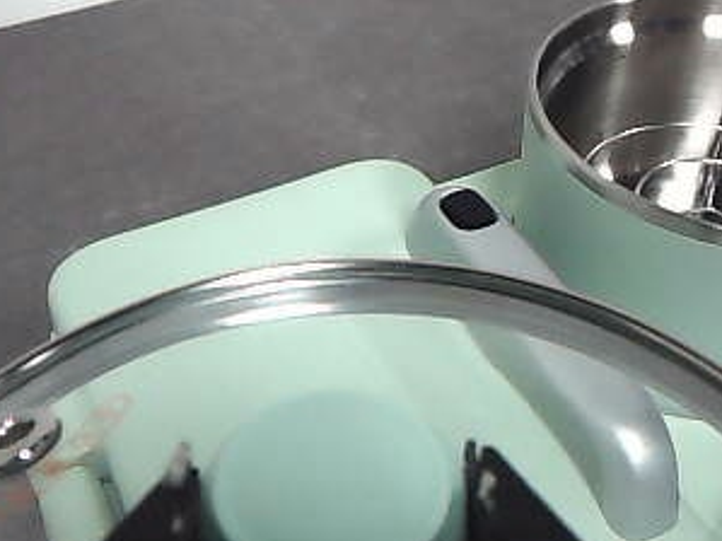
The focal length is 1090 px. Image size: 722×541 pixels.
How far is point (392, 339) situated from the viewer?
0.410 m

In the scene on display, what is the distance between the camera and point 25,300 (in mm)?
530

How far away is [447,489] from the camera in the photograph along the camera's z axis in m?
0.117

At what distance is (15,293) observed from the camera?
53.2 cm

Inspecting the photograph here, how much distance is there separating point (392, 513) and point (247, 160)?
502mm

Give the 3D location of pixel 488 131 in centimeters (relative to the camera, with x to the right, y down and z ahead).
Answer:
(7.3, -7.9, 62.4)

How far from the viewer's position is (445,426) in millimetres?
372

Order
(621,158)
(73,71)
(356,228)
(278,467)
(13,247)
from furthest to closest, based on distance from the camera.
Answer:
(73,71) > (13,247) > (621,158) > (356,228) > (278,467)

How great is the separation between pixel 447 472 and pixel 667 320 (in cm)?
29.1

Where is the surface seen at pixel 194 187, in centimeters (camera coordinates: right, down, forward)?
(-9.0, -4.5, 58.7)

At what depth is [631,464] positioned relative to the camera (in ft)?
1.066

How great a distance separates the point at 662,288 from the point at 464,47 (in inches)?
13.25

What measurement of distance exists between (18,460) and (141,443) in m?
0.174

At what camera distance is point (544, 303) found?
0.201 metres

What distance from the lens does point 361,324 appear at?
417mm

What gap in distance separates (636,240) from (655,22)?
126mm

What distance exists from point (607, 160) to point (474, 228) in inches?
4.45

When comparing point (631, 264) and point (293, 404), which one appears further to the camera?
point (631, 264)

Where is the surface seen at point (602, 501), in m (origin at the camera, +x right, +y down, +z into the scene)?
(0.074, 0.071, 0.341)

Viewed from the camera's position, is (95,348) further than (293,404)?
Yes

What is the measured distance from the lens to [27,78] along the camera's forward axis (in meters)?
0.661

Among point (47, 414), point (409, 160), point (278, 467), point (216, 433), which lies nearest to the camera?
point (278, 467)

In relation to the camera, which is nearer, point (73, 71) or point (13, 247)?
point (13, 247)
